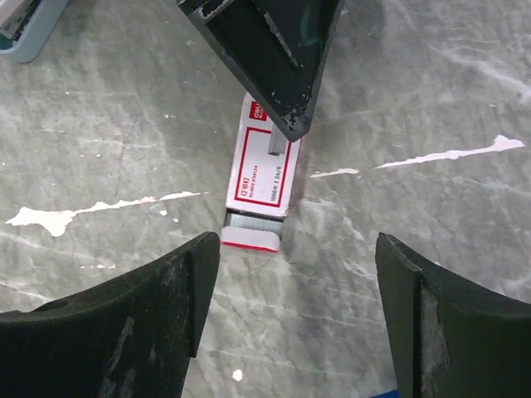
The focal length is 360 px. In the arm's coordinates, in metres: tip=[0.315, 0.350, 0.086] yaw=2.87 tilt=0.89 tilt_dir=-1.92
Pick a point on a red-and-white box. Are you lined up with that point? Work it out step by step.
Red-and-white box: at (263, 169)
Going straight down, the gripper lands at: (290, 228)
Error right in the image ≈ -0.016 m
Error up in the image ≈ 0.036 m
Image right, in the arm's axes = (cos(yaw), sin(yaw)) = (cos(2.87), sin(2.87)) = (-0.963, 0.268)
Image up, in the arm's axes = (-sin(yaw), cos(yaw)) = (-0.268, -0.963)
Move = error right × image right + error up × image up = -0.016 × (-0.963, 0.268) + 0.036 × (-0.268, -0.963) = (0.006, -0.039) m
New position = tip + move = (0.315, 0.350) + (0.006, -0.039) = (0.321, 0.311) m
Length of the move = √(0.006² + (-0.039)²) = 0.039 m
Lined up (within 0.02 m)? 0.039 ≥ 0.02, so no
